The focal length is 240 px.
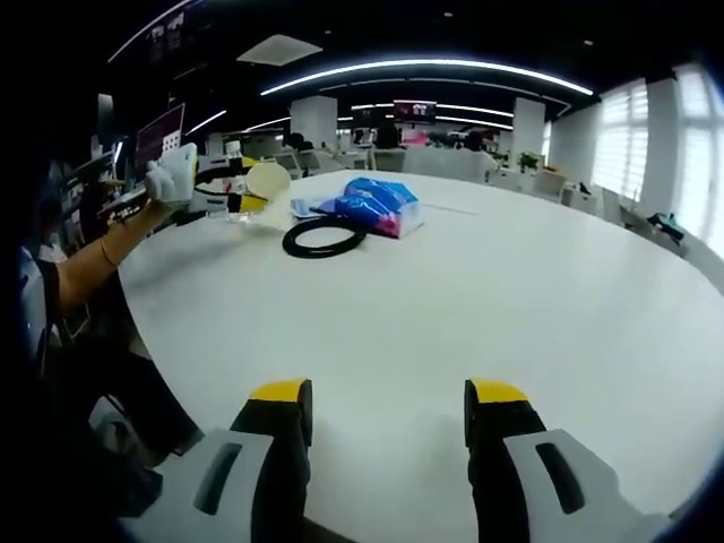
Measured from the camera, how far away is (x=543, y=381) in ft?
0.47

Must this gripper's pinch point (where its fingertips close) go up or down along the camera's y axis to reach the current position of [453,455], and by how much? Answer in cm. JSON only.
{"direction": "down", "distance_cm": 4.6}

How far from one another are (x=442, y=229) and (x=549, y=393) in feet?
1.09

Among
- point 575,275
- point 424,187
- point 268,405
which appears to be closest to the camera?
point 268,405

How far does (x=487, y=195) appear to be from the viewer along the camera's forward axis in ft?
2.52

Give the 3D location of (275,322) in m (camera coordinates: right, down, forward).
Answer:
(-0.097, 0.042, 0.195)

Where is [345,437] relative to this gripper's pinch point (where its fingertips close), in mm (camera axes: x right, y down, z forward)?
(-34, 38, -13)

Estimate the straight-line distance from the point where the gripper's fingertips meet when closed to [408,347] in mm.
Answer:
52

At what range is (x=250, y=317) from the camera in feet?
0.65

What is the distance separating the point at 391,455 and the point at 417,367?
6.9cm

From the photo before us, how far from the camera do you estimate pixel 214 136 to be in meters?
4.08

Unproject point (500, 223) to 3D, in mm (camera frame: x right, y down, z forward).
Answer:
(257, -117, 480)

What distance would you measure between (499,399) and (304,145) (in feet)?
11.87

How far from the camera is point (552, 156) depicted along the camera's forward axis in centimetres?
416.2

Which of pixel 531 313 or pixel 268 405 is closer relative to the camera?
pixel 268 405

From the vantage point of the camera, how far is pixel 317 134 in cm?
501.2

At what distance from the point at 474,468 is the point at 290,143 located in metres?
3.79

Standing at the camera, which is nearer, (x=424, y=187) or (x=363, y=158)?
(x=424, y=187)

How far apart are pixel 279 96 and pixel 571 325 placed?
6.74 m

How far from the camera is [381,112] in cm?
325.1

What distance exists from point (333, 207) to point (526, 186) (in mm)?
2898

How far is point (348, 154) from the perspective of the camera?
144.09 inches

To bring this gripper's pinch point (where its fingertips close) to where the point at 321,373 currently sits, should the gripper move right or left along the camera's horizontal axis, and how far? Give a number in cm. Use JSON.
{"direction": "left", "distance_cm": 5.5}

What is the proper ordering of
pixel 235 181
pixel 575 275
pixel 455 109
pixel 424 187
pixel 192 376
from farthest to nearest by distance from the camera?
pixel 455 109 > pixel 424 187 > pixel 235 181 > pixel 575 275 > pixel 192 376

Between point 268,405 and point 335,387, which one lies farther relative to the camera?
point 335,387

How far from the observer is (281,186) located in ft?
1.12

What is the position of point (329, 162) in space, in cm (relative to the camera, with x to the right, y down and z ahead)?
(-75.9, -157.6, 299.3)
